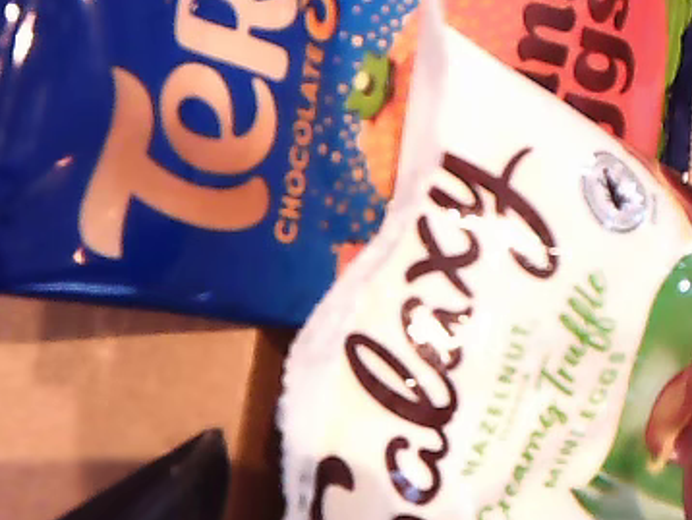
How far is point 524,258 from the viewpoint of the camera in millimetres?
131

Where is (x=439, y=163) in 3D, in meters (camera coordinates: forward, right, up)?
(0.128, 0.014, 0.014)

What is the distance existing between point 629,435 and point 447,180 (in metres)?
0.05

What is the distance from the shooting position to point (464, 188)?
0.13 metres

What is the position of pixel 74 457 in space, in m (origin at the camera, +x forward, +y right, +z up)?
(0.129, -0.038, -0.028)

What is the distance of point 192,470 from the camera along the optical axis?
119 millimetres

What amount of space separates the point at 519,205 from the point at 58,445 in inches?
2.96

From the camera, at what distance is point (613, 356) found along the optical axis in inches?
5.41

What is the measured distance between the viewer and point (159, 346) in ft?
0.42

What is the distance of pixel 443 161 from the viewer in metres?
0.13

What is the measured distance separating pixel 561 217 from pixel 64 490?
0.08m

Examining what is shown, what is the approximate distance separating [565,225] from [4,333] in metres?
0.08

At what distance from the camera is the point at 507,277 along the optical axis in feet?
0.43

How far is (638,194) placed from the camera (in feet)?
0.46

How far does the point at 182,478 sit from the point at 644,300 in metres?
0.08

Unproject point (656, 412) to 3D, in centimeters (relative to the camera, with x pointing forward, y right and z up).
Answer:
(14.1, 5.1, -2.5)

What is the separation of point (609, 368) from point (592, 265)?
0.02m

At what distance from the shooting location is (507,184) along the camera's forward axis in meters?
0.13
